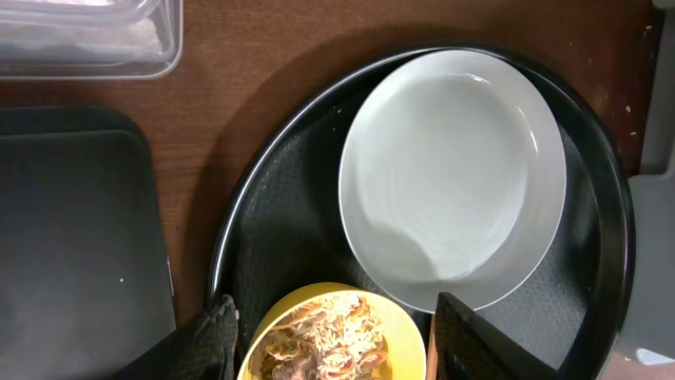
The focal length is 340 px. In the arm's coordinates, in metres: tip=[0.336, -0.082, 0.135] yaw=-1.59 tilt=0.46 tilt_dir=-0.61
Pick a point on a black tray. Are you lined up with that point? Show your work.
Black tray: pixel (282, 248)
Spot straight below the gripper: (279, 223)
Gap right in the image ≈ 0.001 m
Gap up in the image ≈ -0.017 m
Image right, in the arm's axes = (cos(yaw), sin(yaw)) = (cos(-1.59), sin(-1.59)) = (-0.019, -1.000)
Image up, in the arm's axes = (-sin(yaw), cos(yaw)) = (1.000, -0.019)
Move = gap right × image right + gap up × image up = 0.001 × (-0.019, -1.000) + (-0.017) × (1.000, -0.019) = (-0.017, -0.001) m
Goal = tip + move = (0.336, -0.082) + (-0.017, -0.001) = (0.319, -0.083) m
Length of the move = √((-0.017)² + (-0.001)²) = 0.017 m
Lined up (within 0.02 m)? 0.017 < 0.02, so yes
